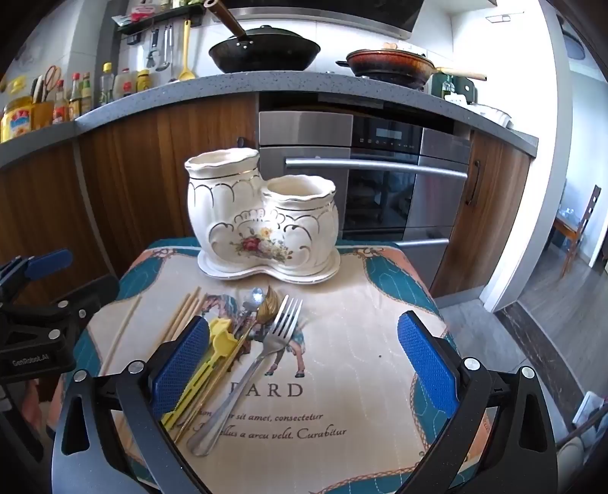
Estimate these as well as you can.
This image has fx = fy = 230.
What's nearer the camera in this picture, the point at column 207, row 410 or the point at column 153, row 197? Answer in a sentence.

I'd say the point at column 207, row 410.

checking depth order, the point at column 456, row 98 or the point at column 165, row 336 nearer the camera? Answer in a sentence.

That's the point at column 165, row 336.

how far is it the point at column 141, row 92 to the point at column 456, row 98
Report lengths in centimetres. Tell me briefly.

92.8 centimeters or so.

